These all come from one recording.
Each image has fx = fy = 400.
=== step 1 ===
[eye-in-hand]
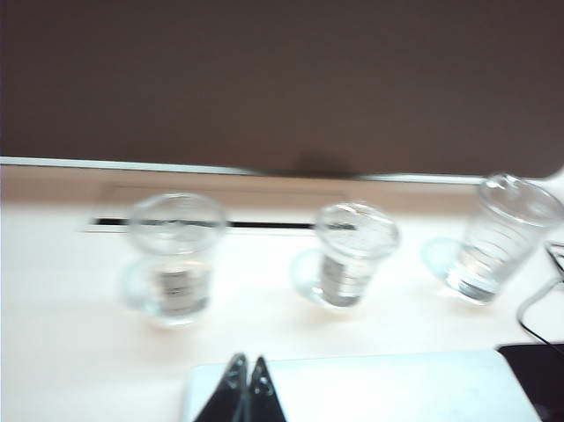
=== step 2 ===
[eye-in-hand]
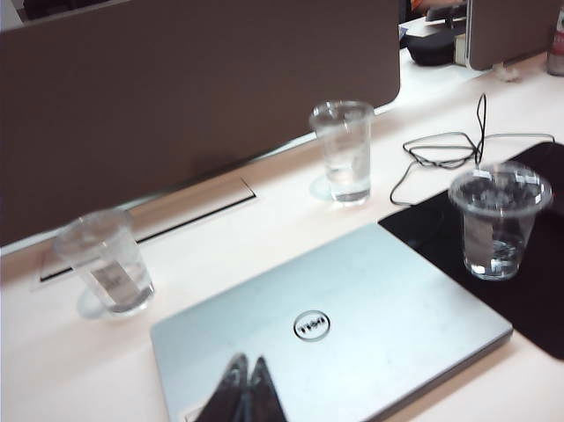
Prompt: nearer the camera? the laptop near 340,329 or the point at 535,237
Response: laptop near 340,329

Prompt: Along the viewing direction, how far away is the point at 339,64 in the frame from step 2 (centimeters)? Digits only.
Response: 81.6

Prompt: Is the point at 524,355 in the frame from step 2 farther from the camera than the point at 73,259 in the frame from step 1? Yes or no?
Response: No

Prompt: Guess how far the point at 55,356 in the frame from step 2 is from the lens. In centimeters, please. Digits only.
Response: 49.9

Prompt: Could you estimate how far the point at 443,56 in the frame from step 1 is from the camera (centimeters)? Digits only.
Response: 58.3

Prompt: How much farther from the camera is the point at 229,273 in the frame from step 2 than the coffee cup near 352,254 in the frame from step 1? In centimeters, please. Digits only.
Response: 15.9

